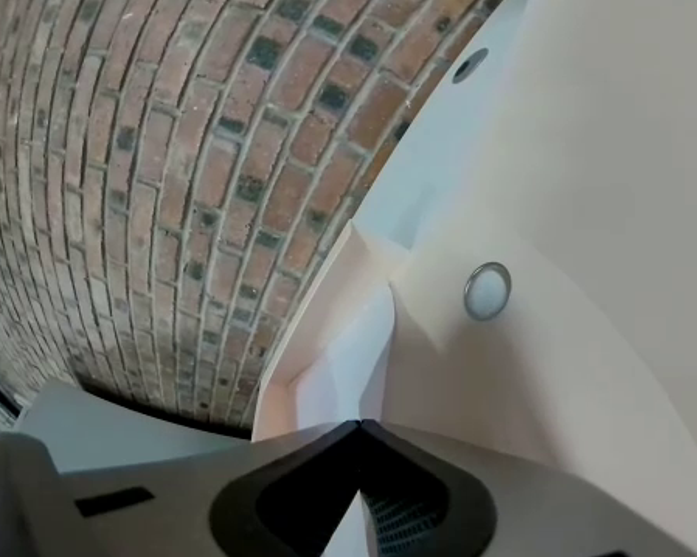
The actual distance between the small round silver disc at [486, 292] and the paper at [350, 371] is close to 5.2 inches.
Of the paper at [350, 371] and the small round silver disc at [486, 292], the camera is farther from the paper.
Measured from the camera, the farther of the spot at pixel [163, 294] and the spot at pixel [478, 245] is the spot at pixel [163, 294].
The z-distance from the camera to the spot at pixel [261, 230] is 15.6 inches.
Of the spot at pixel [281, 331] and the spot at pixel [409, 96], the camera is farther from the spot at pixel [281, 331].
